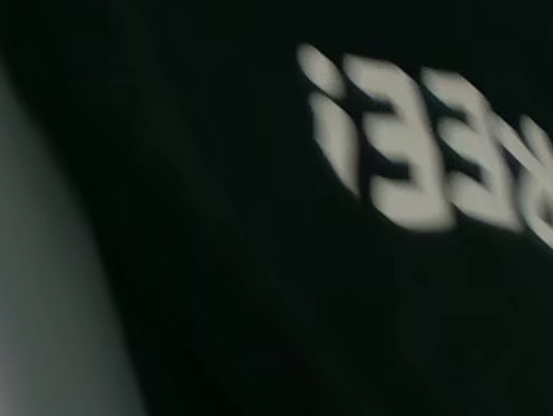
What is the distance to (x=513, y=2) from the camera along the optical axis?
442mm

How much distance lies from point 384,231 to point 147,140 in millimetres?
91

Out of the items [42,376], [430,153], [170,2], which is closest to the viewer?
[42,376]

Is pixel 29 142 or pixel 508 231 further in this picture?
pixel 508 231

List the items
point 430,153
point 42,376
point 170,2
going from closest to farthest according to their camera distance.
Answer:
1. point 42,376
2. point 170,2
3. point 430,153

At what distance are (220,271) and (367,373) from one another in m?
0.059

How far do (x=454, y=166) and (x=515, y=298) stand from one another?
0.152 feet

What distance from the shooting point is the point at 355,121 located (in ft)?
1.113

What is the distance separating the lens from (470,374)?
1.111ft

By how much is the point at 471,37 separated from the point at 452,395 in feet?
0.461

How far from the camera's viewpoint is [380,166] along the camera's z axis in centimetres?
34.0

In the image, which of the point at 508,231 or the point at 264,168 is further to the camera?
the point at 508,231

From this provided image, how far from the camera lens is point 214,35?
30.5cm

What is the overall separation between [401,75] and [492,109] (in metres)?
0.051

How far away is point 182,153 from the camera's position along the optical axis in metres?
0.274

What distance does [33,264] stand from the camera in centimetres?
24.6

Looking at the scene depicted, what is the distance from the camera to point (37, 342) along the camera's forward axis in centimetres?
24.0

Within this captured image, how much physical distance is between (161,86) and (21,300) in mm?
67

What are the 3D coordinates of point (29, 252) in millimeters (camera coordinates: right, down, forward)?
(-52, 9, 246)

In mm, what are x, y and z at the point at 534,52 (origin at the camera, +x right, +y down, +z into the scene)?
(98, -59, 441)

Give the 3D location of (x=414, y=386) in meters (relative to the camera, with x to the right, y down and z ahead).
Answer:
(0.038, 0.049, 0.316)

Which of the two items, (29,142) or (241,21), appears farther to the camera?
(241,21)

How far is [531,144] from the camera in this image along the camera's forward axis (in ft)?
1.356
